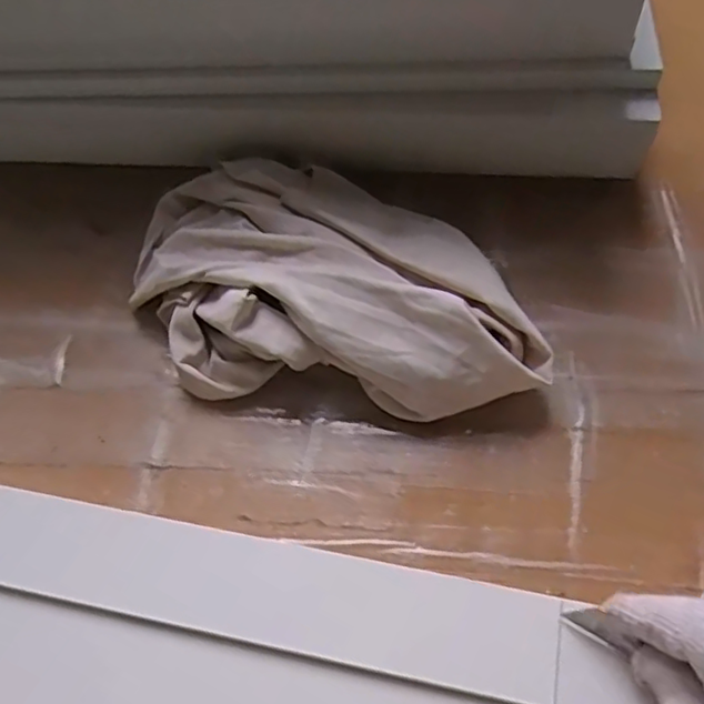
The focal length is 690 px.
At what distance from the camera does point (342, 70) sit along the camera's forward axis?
0.40 m

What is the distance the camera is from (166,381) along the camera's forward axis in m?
0.35

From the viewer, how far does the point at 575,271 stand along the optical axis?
0.37 m

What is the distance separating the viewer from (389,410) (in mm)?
331

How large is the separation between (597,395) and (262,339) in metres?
0.16

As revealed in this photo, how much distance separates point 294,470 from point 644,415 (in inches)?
6.58

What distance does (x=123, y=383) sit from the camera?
354 mm

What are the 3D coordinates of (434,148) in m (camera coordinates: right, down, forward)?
(0.051, -0.127, 0.429)

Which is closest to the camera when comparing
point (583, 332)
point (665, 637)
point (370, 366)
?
point (665, 637)

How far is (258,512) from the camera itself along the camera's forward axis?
319 mm

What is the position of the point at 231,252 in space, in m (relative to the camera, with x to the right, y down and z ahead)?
(-0.062, -0.052, 0.358)

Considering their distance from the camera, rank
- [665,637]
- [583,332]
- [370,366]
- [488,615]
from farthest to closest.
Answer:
1. [583,332]
2. [370,366]
3. [488,615]
4. [665,637]

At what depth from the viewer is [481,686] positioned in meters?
0.27

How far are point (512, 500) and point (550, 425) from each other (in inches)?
1.63

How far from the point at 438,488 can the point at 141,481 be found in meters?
0.14

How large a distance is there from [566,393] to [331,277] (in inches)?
4.98

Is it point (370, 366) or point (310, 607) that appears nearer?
point (310, 607)

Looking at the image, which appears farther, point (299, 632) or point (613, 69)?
point (613, 69)

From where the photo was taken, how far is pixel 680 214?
38.4 cm

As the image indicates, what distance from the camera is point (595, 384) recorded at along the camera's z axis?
335 millimetres

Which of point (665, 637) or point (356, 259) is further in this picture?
point (356, 259)

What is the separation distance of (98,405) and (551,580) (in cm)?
23.2

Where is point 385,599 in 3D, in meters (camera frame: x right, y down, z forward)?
(0.014, 0.100, 0.280)
